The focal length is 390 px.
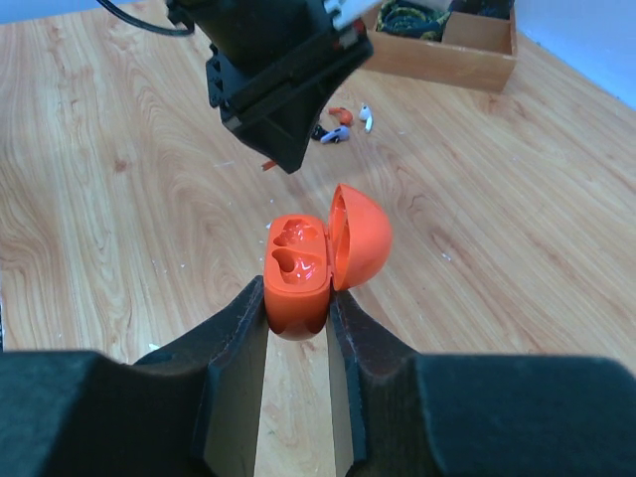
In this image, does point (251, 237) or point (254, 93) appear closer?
point (254, 93)

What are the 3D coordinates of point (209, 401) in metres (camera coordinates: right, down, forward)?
(-0.017, 0.026, 0.061)

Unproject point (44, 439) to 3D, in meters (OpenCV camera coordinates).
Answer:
(-0.021, 0.016, 0.030)

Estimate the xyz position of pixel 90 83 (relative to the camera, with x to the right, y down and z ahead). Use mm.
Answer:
(-273, -185, 466)

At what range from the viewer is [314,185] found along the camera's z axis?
386 mm

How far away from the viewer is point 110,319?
0.299 meters

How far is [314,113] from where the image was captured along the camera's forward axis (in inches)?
10.15

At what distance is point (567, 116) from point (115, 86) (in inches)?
21.73

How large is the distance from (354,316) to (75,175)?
382 mm

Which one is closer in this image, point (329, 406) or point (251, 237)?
point (329, 406)

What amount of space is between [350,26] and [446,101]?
1.023 feet

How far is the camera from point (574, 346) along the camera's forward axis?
301 millimetres

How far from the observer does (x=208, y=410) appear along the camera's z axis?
0.061 metres

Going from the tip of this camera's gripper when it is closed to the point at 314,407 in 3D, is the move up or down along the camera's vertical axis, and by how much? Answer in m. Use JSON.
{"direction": "down", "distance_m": 0.100}

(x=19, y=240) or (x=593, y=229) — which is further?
(x=593, y=229)

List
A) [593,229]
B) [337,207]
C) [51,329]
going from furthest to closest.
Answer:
1. [593,229]
2. [51,329]
3. [337,207]

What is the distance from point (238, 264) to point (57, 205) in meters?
0.186

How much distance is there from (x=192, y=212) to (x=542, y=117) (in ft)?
1.381

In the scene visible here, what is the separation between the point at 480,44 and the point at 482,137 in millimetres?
173

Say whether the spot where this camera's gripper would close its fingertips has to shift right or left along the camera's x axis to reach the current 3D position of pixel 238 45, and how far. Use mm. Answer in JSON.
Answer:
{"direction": "left", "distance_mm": 34}

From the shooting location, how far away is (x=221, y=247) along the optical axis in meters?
0.340

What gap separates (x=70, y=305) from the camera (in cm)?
30.4

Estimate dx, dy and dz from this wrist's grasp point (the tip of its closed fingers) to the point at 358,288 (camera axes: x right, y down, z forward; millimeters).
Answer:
(42, 24, 174)

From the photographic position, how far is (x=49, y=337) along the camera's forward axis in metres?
0.289

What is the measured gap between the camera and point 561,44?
56.3cm

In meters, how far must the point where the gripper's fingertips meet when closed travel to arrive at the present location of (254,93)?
0.124

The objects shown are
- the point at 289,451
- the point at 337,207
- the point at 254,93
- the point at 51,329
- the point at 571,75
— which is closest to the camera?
the point at 337,207
